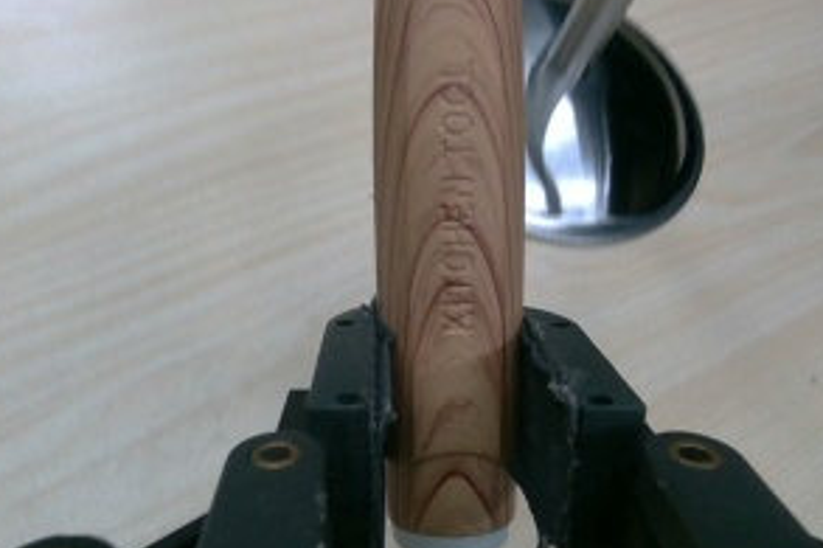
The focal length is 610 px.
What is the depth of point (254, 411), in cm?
19.2
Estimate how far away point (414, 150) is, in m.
0.090
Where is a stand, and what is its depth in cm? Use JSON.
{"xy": [624, 133], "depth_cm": 26.9}
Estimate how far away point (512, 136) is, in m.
0.093
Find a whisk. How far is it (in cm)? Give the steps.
Location: (450, 231)
Opposite edges: (380, 314), (521, 314)
Apparent size = 521 - 380 = 141 px
Real size ≈ 2.2 cm
Depth = focal length × real size / apparent size = 610 × 2.2 / 141 = 9.5 cm
